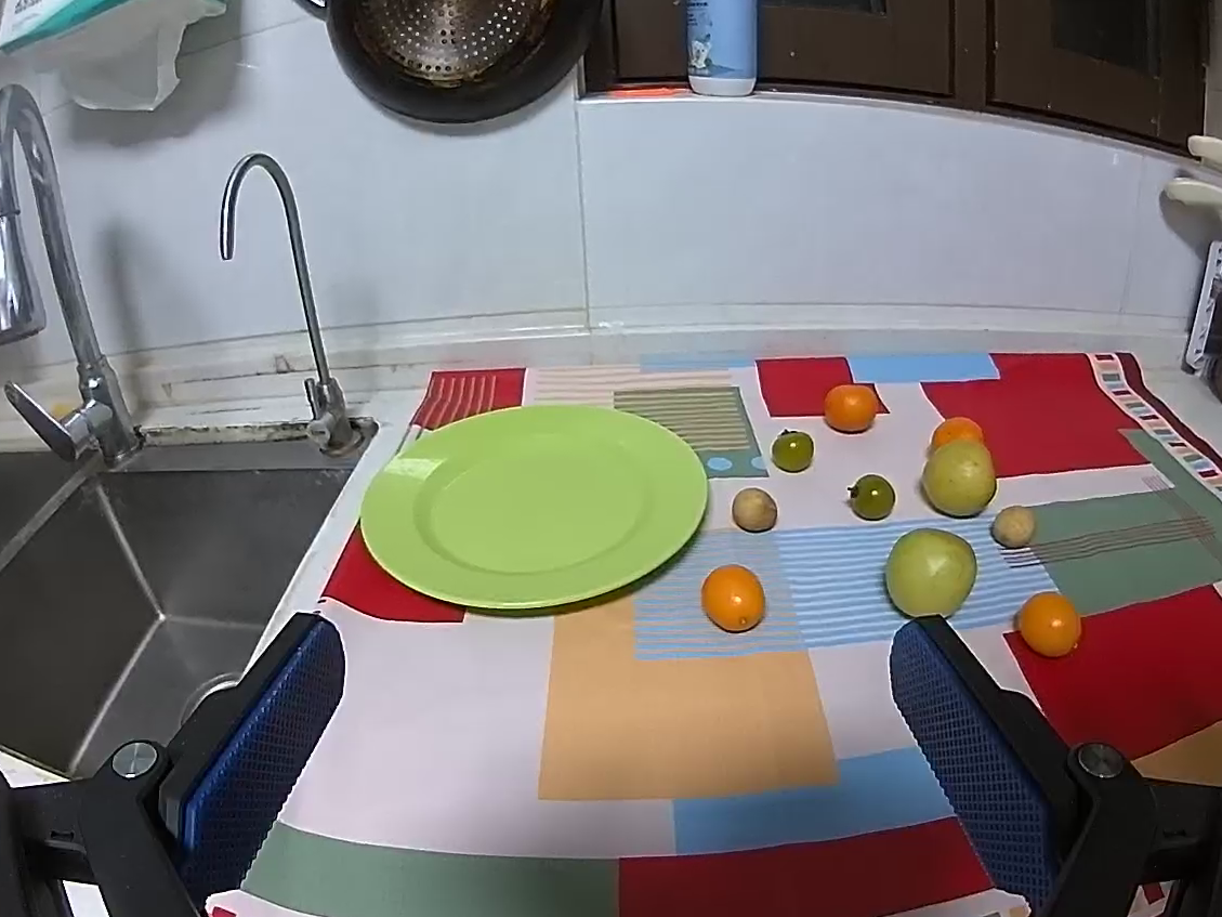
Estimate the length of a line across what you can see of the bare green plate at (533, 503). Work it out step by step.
Physical size ≈ 22.0 cm
Opposite edges: (359, 522), (710, 493)
Apparent size = √((710 - 359)² + (522 - 493)²) = 352 px
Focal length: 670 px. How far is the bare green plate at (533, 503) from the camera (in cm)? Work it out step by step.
Distance from the camera = focal length · physical size / apparent size = 670 · 22.0 / 352 = 41.9 cm
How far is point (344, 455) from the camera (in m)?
0.534
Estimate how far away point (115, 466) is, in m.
0.533
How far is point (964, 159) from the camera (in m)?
0.518
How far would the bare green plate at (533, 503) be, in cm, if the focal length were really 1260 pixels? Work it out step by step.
Distance from the camera = focal length · physical size / apparent size = 1260 · 22.0 / 352 = 78.8 cm
